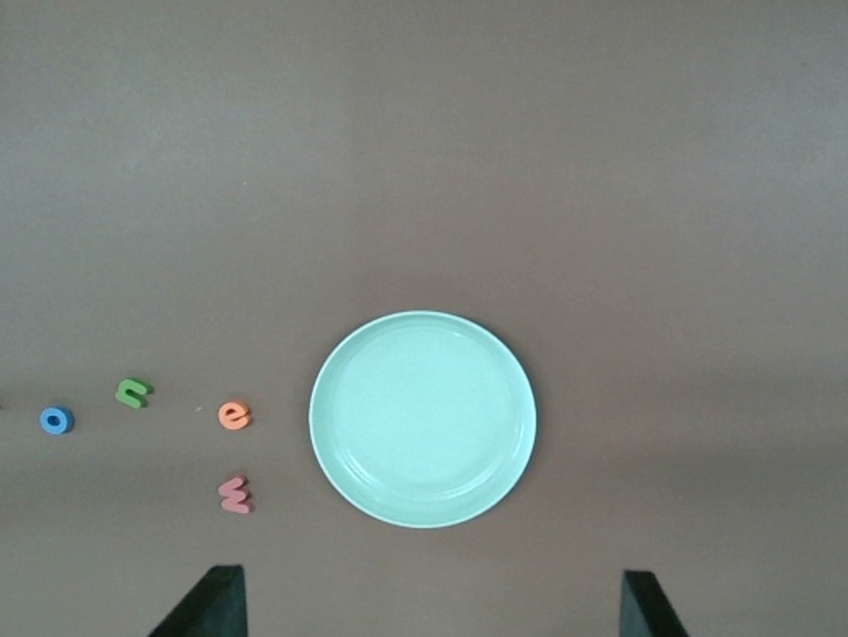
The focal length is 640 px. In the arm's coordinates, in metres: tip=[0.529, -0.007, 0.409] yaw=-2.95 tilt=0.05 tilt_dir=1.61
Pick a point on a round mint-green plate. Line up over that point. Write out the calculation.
Round mint-green plate: pixel (423, 403)
Spot straight below the gripper: (467, 342)
Offset right in the picture ≈ -0.041 m
Offset up in the picture ≈ -0.055 m
Picture right, in the arm's axes = (cos(yaw), sin(yaw)) = (cos(-2.95), sin(-2.95)) = (-0.982, -0.190)
Picture up, in the arm's axes = (-sin(yaw), cos(yaw)) = (0.190, -0.982)
Move = offset right × picture right + offset up × picture up = -0.041 × (-0.982, -0.190) + (-0.055) × (0.190, -0.982) = (0.030, 0.062) m
New position = tip + move = (0.529, -0.007) + (0.030, 0.062) = (0.559, 0.055) m
Distance to move = √(0.030² + 0.062²) = 0.069 m
Lined up before moving (within 0.02 m)? 0.069 ≥ 0.02, so no
